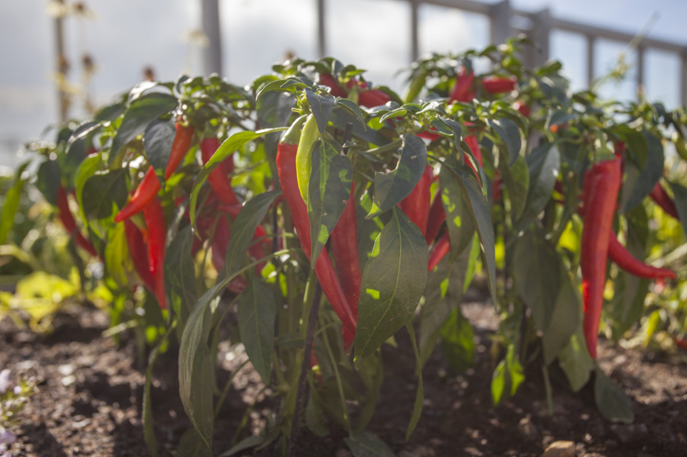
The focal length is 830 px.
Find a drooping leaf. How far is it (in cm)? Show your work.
Pixel: (390, 283)
Edges: (367, 355), (407, 216)
Apparent size = √((407 − 367)² + (355 − 216)²) = 145 px
Real size ≈ 8.5 cm
Depth = focal length × real size ÷ apparent size = 830 × 8.5 ÷ 145 = 48.7 cm
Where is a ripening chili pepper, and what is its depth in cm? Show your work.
Pixel: (304, 232)
Edges: (280, 141), (349, 345)
Apparent size = √((349 − 280)² + (345 − 141)²) = 215 px
Real size ≈ 13.3 cm
Depth = focal length × real size ÷ apparent size = 830 × 13.3 ÷ 215 = 51.3 cm
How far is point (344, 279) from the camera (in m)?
0.533
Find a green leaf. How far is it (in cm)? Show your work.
Pixel: (199, 365)
Edges: (203, 441), (208, 290)
Apparent size = √((208 − 203)² + (441 − 290)²) = 151 px
Real size ≈ 10.1 cm
Depth = focal length × real size ÷ apparent size = 830 × 10.1 ÷ 151 = 55.5 cm
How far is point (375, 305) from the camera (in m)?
0.491
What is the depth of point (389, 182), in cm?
46.9
